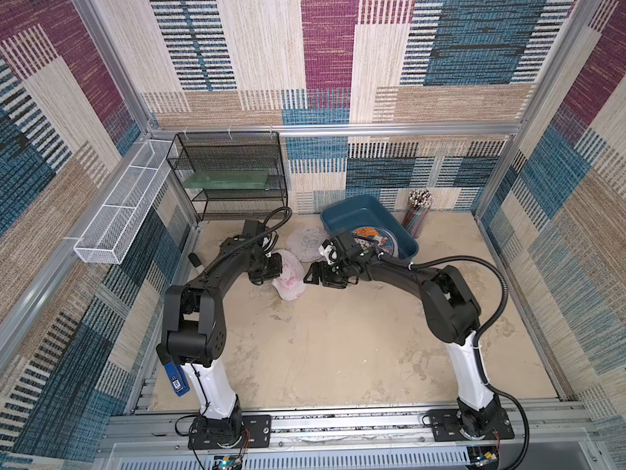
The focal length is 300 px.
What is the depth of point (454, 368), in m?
0.640
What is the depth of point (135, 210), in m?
0.724
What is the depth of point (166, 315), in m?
0.507
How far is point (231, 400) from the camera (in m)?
0.653
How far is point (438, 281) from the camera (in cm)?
60.0
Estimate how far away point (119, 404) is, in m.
0.813
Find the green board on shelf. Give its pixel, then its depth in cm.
(202, 179), 99.7 cm
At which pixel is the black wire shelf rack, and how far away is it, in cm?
(230, 178), 99.2 cm
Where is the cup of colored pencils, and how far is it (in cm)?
(420, 199), 102.4 cm
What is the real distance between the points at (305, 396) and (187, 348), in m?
0.423
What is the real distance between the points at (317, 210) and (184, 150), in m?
0.541
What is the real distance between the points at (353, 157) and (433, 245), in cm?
44.9
